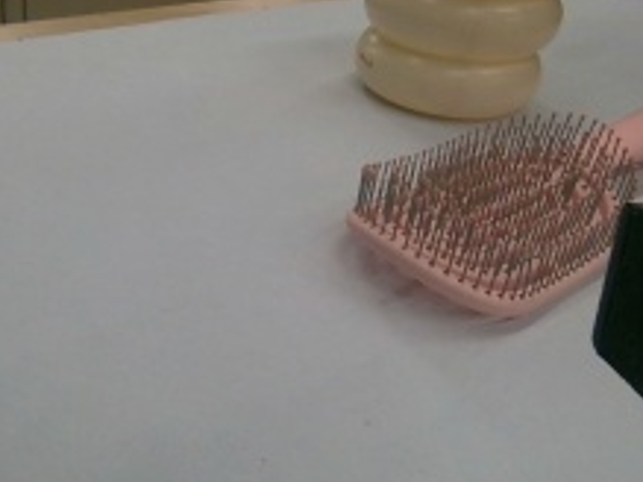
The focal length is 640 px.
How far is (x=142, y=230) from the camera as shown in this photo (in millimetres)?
241

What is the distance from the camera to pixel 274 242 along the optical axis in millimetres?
247

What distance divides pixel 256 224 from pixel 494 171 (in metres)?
0.098

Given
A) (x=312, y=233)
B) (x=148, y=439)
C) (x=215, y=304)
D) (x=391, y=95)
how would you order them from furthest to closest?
1. (x=391, y=95)
2. (x=312, y=233)
3. (x=215, y=304)
4. (x=148, y=439)

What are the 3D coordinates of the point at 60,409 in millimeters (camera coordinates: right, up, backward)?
(-71, -46, -167)

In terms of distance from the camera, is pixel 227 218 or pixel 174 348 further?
pixel 227 218

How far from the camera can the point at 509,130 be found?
0.360 m

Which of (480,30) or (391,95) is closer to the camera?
(480,30)

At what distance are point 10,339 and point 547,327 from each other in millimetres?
176

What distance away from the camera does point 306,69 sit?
1.343 feet

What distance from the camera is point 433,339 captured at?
0.217 meters

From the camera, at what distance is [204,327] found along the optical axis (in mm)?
203

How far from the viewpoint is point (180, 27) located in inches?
17.77

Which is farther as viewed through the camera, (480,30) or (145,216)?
(480,30)

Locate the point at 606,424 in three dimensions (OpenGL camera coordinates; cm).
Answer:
(7.9, -5.2, -19.8)

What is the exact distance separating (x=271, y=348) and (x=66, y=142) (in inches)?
6.35

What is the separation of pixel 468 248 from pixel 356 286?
0.130 ft

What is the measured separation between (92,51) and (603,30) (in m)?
0.407

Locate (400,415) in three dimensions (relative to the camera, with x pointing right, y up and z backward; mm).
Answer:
(21, -49, -187)

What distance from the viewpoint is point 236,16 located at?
19.22 inches

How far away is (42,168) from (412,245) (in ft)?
0.535

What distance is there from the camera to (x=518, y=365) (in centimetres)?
21.2

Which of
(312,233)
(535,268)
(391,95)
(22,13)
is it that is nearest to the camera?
(535,268)
